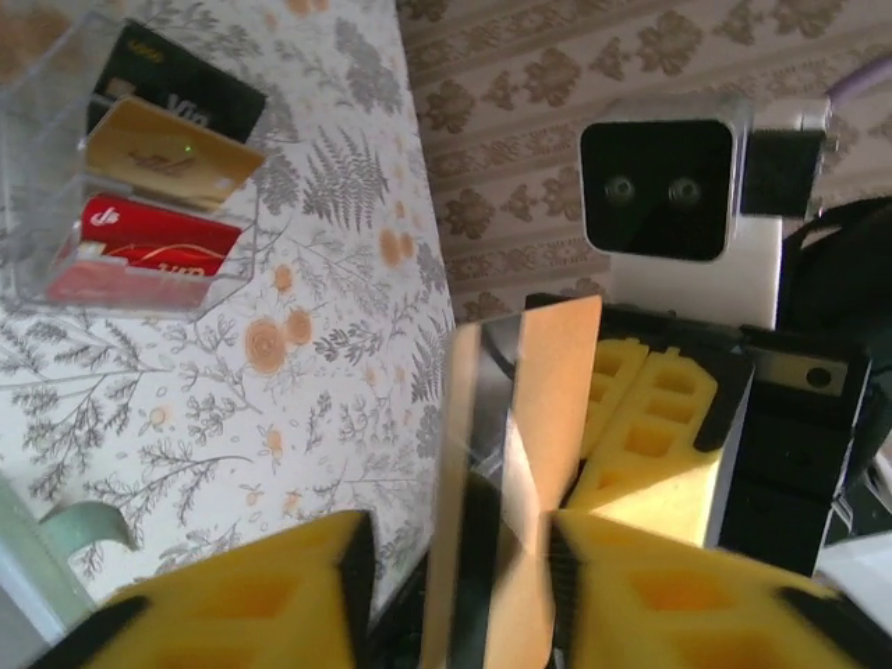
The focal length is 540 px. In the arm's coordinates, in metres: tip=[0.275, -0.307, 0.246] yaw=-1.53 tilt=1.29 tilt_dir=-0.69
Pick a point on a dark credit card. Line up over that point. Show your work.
Dark credit card: at (149, 68)
Spot straight below the gripper: (461, 534)
Error right in the picture ≈ 0.026 m (as if seen from straight overhead; perspective puts the point's pixel left of the landing spot)
Error up in the picture ≈ 0.197 m
Picture right, in the arm's axes = (cos(yaw), sin(yaw)) = (cos(-1.53), sin(-1.53)) = (0.041, -0.999)
Picture up, in the arm's axes = (-sin(yaw), cos(yaw)) = (0.999, 0.041)
Move = error right * picture right + error up * picture up = 0.026 * (0.041, -0.999) + 0.197 * (0.999, 0.041) = (0.198, -0.018) m
Target = tip + move = (0.275, -0.307) + (0.198, -0.018) = (0.473, -0.325) m
Distance to move = sqrt(0.198^2 + (-0.018)^2) = 0.199 m
Lined up already (within 0.02 m)? 0.199 >= 0.02, so no
